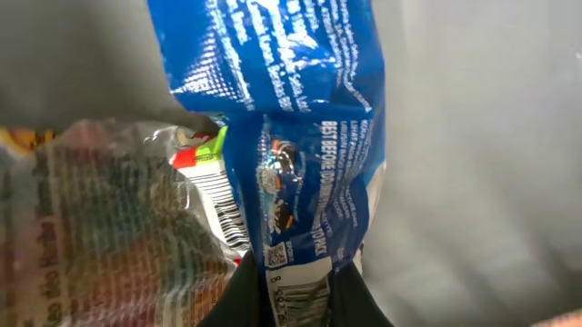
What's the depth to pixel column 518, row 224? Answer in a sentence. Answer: Pixel column 518, row 224 has a depth from the camera of 12.4 centimeters.
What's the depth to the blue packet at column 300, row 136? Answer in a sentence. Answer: The blue packet at column 300, row 136 has a depth from the camera of 6.6 centimeters.
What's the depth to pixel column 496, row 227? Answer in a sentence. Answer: Pixel column 496, row 227 has a depth from the camera of 12.4 centimeters.
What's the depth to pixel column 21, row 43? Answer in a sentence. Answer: Pixel column 21, row 43 has a depth from the camera of 10.6 centimeters.
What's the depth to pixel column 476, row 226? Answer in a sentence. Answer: Pixel column 476, row 226 has a depth from the camera of 12.3 centimeters.
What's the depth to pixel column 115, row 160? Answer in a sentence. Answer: Pixel column 115, row 160 has a depth from the camera of 10.4 centimeters.
